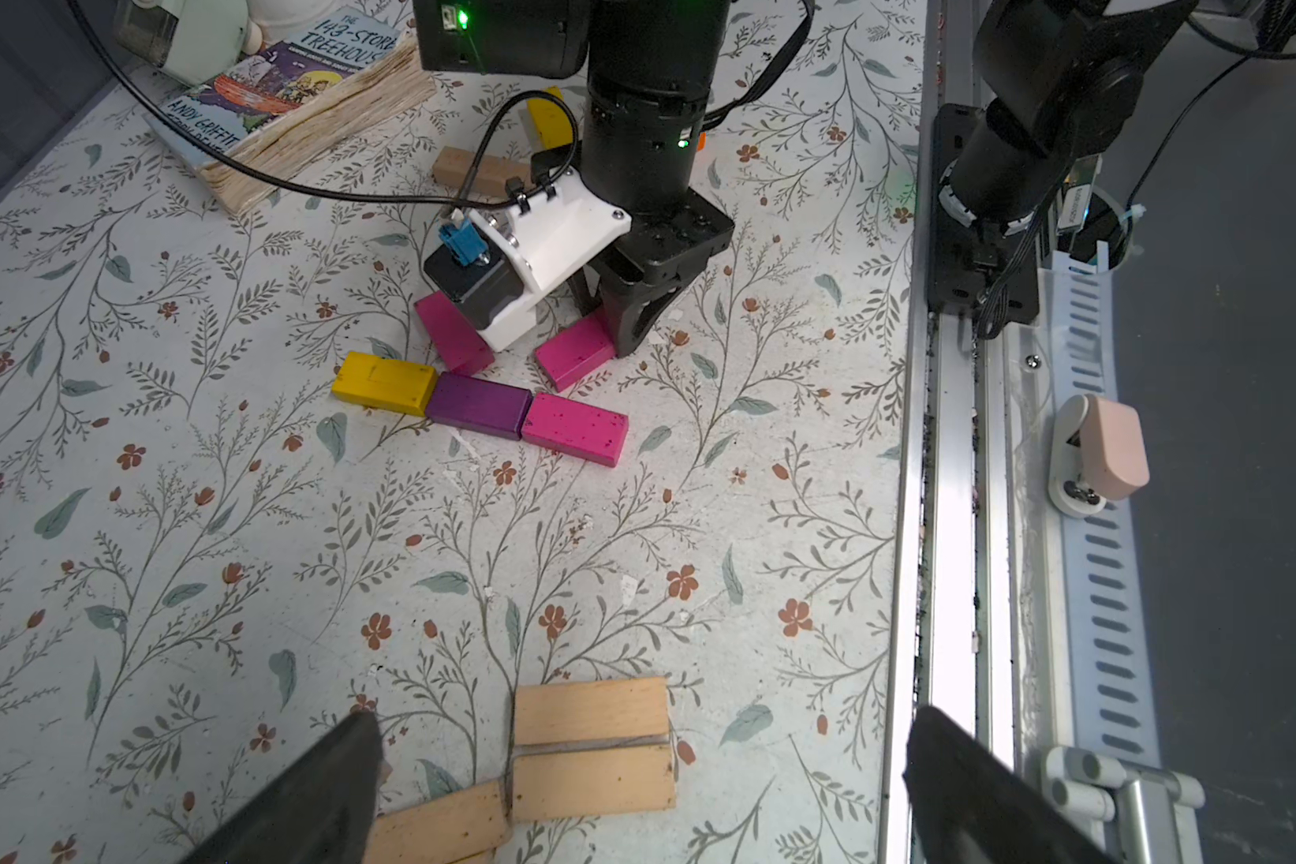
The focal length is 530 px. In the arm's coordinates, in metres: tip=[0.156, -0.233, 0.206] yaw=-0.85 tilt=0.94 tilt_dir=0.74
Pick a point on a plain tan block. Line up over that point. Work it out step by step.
Plain tan block: pixel (621, 706)
Where the gripper would land: (652, 724)
Offset right in the picture: about -0.016 m
Offset up in the picture: about 0.007 m
Picture right, in the arm's axes = (cos(yaw), sin(yaw)) = (cos(-0.85), sin(-0.85)) = (0.660, -0.751)
Picture up, in the arm's axes = (-sin(yaw), cos(yaw)) = (0.751, 0.660)
Move = offset right * picture right + offset up * picture up = -0.016 * (0.660, -0.751) + 0.007 * (0.751, 0.660) = (-0.005, 0.017) m
Goal = tip + move = (0.156, -0.233) + (-0.005, 0.017) = (0.151, -0.216) m
Distance to move = sqrt((-0.005)^2 + 0.017^2) = 0.018 m
Lined up before moving (within 0.02 m)? 0.018 < 0.02, so yes
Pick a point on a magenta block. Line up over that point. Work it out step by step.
Magenta block: pixel (569, 427)
Where the gripper would land: (652, 724)
Offset right in the picture: about -0.049 m
Offset up in the picture: about 0.149 m
Picture right, in the arm's axes = (cos(yaw), sin(yaw)) = (cos(-0.85), sin(-0.85)) = (0.660, -0.751)
Picture up, in the arm's axes = (-sin(yaw), cos(yaw)) = (0.751, 0.660)
Move = offset right * picture right + offset up * picture up = -0.049 * (0.660, -0.751) + 0.149 * (0.751, 0.660) = (0.080, 0.135) m
Goal = tip + move = (0.156, -0.233) + (0.080, 0.135) = (0.236, -0.098) m
Distance to move = sqrt(0.080^2 + 0.135^2) = 0.157 m
Lined up before moving (within 0.02 m)? 0.157 >= 0.02, so no
